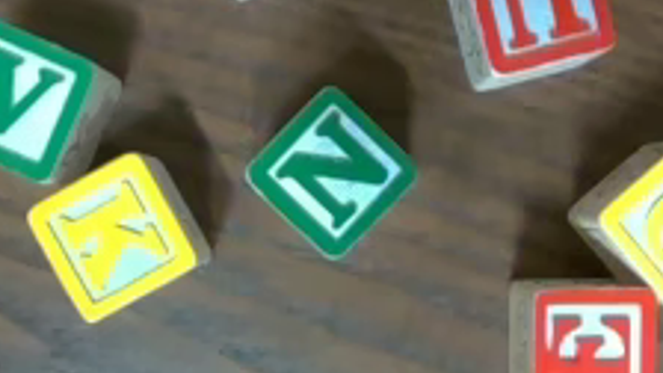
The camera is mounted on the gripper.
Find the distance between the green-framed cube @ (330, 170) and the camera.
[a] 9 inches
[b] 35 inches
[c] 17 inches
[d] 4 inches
[a] 9 inches
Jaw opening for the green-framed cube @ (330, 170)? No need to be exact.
1 inch
